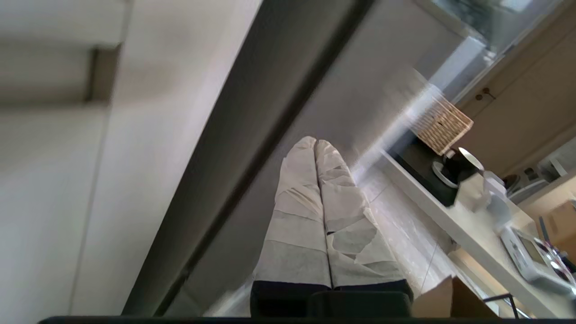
Along the viewing direction, how far away is the surface at (414, 180)?
A) 58 inches
B) 32 inches
B) 32 inches
Along the viewing direction, how far away is the surface at (429, 192)?
A) 53 inches
B) 32 inches
B) 32 inches
Along the viewing direction, how far away is the surface at (435, 150)?
A) 41 inches
B) 57 inches
A) 41 inches
